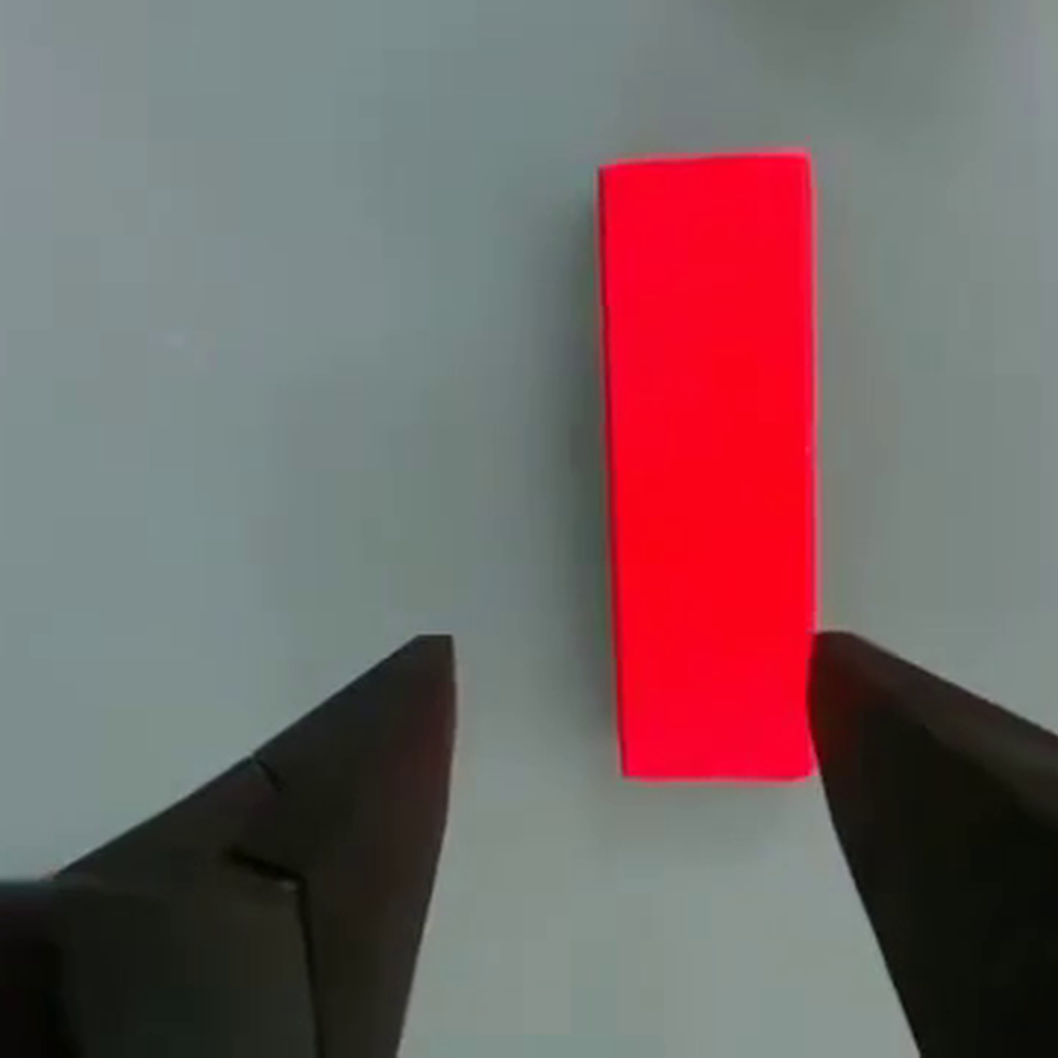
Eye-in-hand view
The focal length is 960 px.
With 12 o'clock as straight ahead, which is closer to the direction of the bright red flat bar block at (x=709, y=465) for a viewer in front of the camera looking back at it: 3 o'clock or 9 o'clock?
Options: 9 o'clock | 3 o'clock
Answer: 9 o'clock
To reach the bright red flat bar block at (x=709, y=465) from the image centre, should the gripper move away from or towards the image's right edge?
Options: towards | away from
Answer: towards
